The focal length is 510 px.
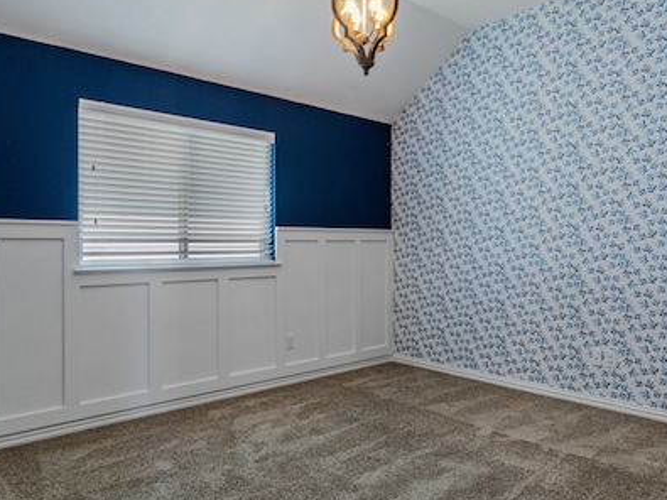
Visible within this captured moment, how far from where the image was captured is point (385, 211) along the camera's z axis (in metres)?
4.86

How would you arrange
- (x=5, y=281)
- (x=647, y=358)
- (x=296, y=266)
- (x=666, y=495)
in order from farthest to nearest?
(x=296, y=266)
(x=647, y=358)
(x=5, y=281)
(x=666, y=495)

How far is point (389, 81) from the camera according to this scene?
4.33 m

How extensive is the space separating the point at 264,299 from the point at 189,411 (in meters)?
0.98

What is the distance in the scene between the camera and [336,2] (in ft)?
6.99

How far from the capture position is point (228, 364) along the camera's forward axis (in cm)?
368

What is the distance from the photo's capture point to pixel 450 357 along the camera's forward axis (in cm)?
439

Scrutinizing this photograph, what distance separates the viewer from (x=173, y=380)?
3.38m

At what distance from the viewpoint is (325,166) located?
14.3 ft

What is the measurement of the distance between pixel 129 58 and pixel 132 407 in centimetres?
218

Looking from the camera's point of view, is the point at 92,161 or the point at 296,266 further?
the point at 296,266

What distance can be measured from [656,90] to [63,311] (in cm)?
383

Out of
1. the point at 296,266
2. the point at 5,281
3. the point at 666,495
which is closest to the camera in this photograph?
the point at 666,495

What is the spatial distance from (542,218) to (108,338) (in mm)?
3077

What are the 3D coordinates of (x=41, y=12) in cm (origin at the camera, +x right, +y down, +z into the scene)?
(-156, -126, 275)

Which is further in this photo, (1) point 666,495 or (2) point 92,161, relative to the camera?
(2) point 92,161

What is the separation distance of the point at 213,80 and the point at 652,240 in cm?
309

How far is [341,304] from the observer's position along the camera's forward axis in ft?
14.6

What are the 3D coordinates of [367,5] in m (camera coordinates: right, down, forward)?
(0.14, -0.98, 2.08)

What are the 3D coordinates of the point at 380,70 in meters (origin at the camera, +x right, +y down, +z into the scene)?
(0.38, -1.45, 4.16)

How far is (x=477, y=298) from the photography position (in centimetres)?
419

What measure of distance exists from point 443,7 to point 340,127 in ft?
4.06

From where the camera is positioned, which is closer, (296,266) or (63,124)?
(63,124)
